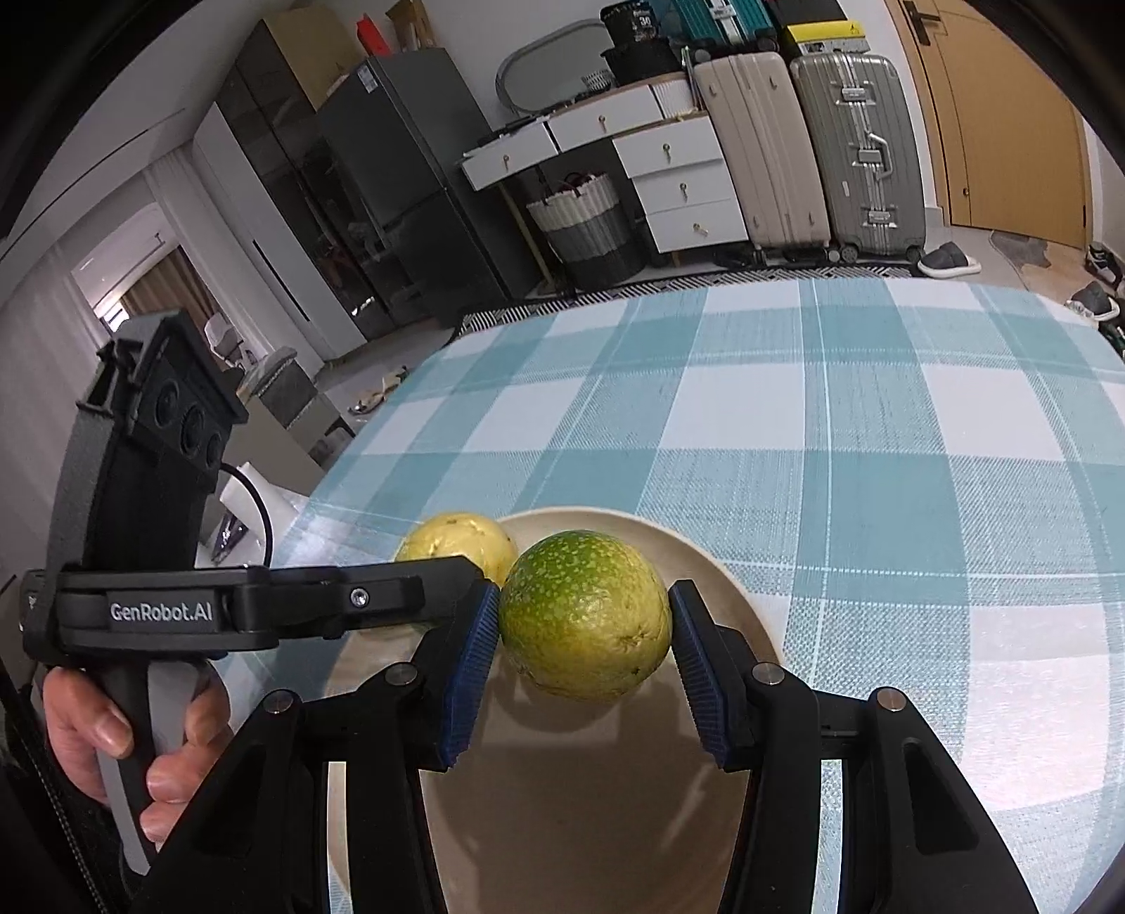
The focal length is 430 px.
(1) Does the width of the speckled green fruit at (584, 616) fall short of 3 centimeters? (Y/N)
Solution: N
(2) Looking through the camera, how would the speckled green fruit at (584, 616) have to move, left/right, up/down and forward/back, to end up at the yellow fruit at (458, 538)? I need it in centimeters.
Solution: left: 4.3 centimeters; up: 1.3 centimeters; forward: 4.3 centimeters
